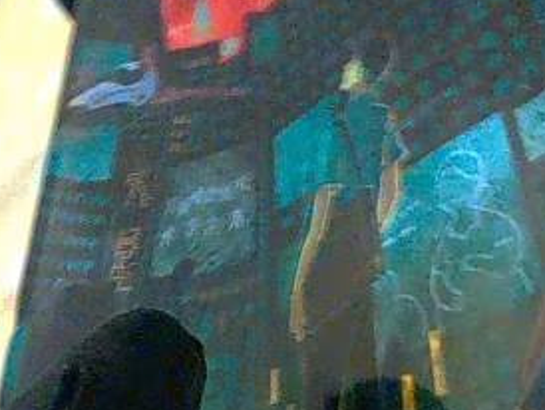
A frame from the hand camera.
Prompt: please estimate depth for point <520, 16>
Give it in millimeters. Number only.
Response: 103

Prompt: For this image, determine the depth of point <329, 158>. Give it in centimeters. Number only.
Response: 12.3

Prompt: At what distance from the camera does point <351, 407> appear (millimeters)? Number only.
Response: 105

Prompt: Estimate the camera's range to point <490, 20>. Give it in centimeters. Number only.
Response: 10.7

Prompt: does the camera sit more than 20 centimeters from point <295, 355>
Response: Nope

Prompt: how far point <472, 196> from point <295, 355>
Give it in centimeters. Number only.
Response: 3.5

